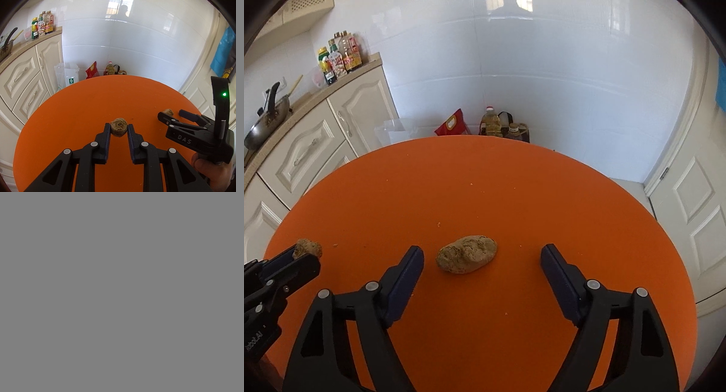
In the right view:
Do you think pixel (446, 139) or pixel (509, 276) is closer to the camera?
pixel (509, 276)
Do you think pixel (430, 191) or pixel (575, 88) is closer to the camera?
pixel (430, 191)
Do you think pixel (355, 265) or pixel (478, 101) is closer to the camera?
pixel (355, 265)
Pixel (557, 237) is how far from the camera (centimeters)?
12.8
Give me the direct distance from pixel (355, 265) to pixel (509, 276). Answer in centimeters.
12.4
